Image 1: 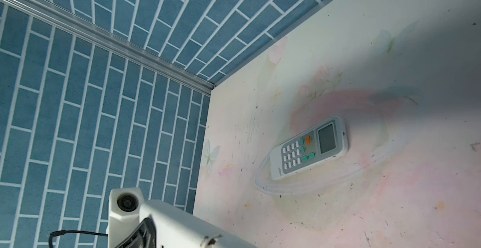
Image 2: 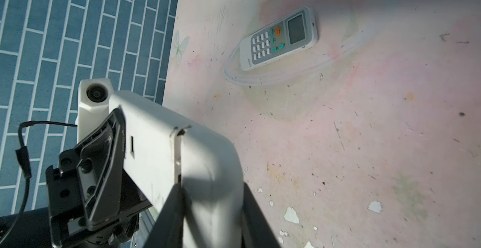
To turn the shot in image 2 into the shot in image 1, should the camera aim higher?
Yes.

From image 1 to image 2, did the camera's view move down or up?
Down.

